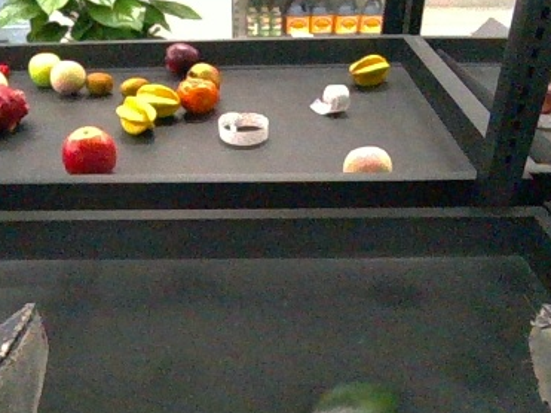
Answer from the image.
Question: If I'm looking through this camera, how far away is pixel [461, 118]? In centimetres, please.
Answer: Estimated at 115.6 centimetres.

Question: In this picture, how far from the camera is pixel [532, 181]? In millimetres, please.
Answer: Estimated at 940 millimetres.

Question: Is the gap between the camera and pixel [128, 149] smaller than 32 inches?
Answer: no

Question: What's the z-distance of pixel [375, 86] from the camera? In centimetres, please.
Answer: The depth is 140.9 centimetres.

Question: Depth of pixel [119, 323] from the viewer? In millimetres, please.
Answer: I'd say 741 millimetres.

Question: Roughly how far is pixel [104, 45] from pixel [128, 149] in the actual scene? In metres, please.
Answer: 0.511 metres

